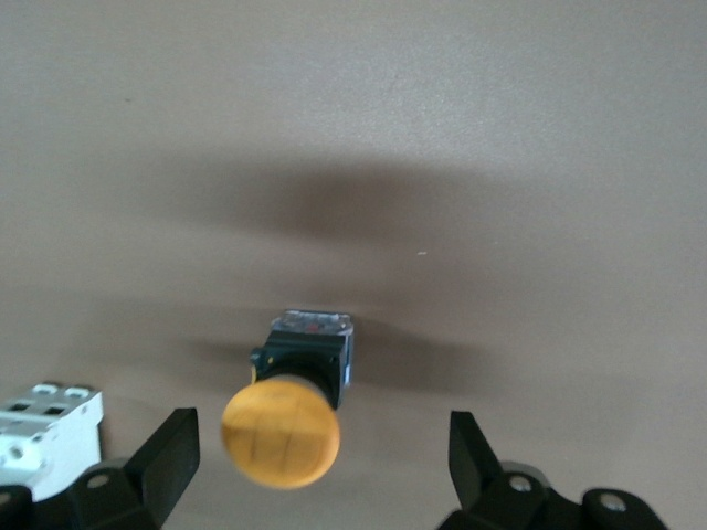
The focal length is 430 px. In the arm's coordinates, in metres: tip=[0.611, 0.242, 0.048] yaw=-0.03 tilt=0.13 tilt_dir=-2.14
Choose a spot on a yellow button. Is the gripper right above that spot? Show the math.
Yellow button: at (281, 431)
Spot straight below the gripper: (328, 422)
Gap right in the image ≈ -0.010 m
Gap up in the image ≈ 0.014 m (as if seen from straight overhead; perspective puts the point's pixel below the landing spot)
Image right, in the arm's axes = (cos(yaw), sin(yaw)) = (cos(-0.03), sin(-0.03)) = (1.000, -0.030)
Image up, in the arm's axes = (-sin(yaw), cos(yaw)) = (0.030, 1.000)
Move = gap right × image right + gap up × image up = -0.010 × (1.000, -0.030) + 0.014 × (0.030, 1.000) = (-0.010, 0.014) m
Target = tip + move = (0.611, 0.242) + (-0.010, 0.014) = (0.601, 0.256) m
Length of the move = √((-0.010)² + 0.014²) = 0.017 m
Lined up (within 0.02 m)? 0.017 < 0.02, so yes
